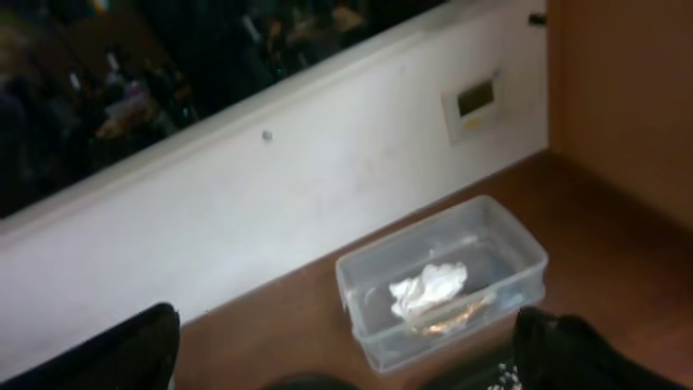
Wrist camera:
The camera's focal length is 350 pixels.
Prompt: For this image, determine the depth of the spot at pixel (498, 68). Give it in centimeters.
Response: The spot at pixel (498, 68) sits about 70.6 cm away.

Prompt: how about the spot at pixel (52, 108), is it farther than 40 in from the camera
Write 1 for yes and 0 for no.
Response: 0

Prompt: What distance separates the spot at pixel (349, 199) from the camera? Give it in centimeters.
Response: Its depth is about 78.2 cm.

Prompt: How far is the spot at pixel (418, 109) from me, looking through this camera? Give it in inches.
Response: It's about 27.9 in away.

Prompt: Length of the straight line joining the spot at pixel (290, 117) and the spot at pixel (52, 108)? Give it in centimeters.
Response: It's about 40.2 cm.

